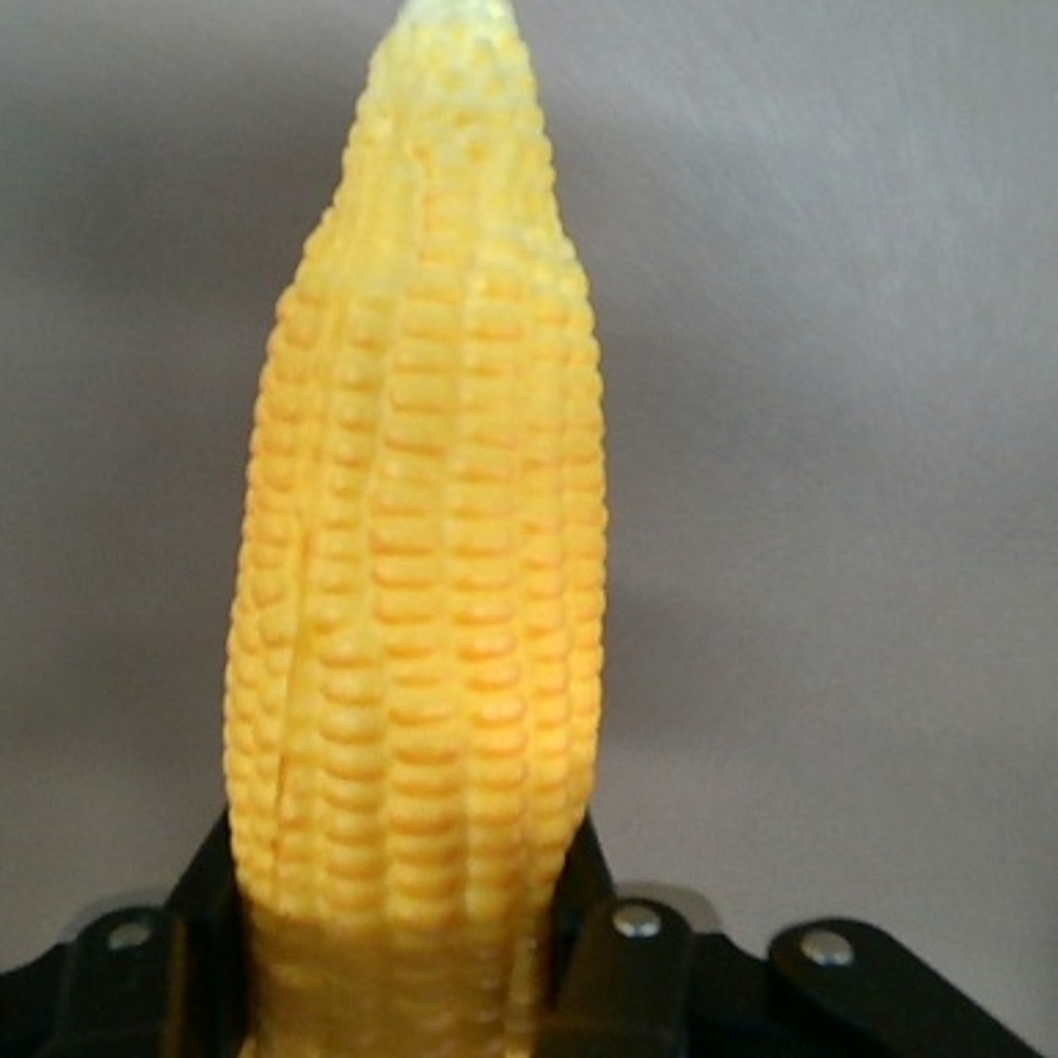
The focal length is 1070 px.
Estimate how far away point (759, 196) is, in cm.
17.2
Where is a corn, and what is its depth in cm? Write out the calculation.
Location: (414, 624)
Edges: (243, 529), (604, 541)
Apparent span = sqrt((604 - 243)^2 + (541 - 529)^2) = 361 px
True span ≈ 4.4 cm
Depth = focal length * true span / apparent span = 1070 * 4.4 / 361 = 13.0 cm
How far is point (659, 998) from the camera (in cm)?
9.9
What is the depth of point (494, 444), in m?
0.120
